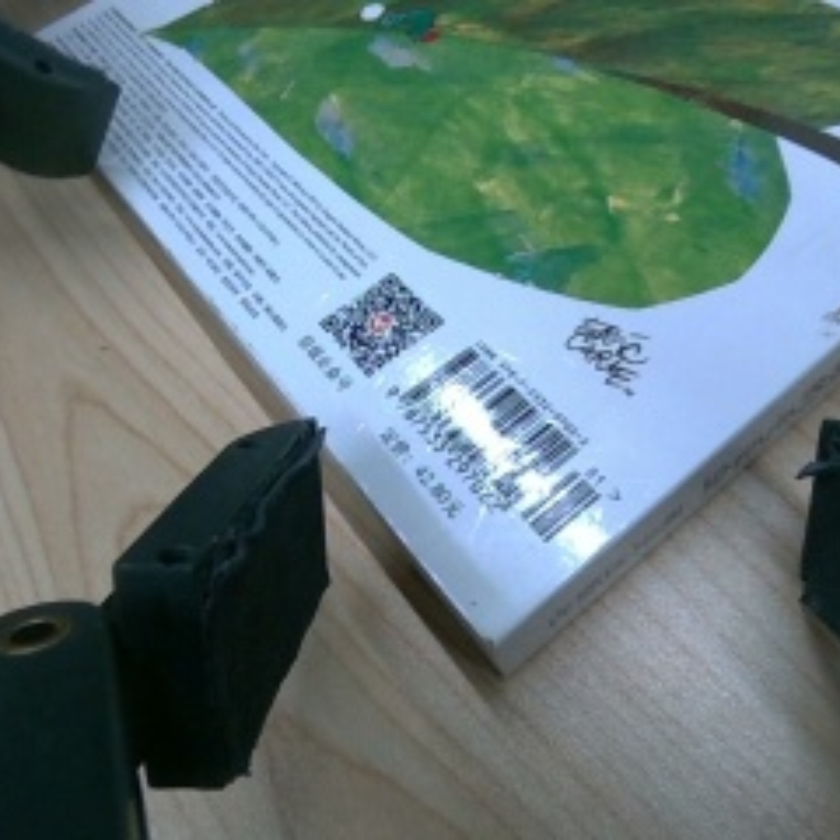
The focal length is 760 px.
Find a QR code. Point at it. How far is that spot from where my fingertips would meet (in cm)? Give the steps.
Where the fingertips would meet: at (561, 464), depth ≈ 11.2 cm
QR code: at (376, 323), depth ≈ 11.9 cm
Ahead = object depth - fingertip depth = 11.9 - 11.2 = 0.7 cm
Right of the fingertips ≈ -2.8 cm
Down from the fingertips ≈ -2.2 cm
Distance = sqrt(ahead^2 + right^2 + down^2) = sqrt(0.7^2 + (-2.8)^2 + (-2.2)^2) = 3.6 cm
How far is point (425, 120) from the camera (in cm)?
14.0
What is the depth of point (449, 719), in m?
0.10
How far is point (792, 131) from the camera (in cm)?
12.7
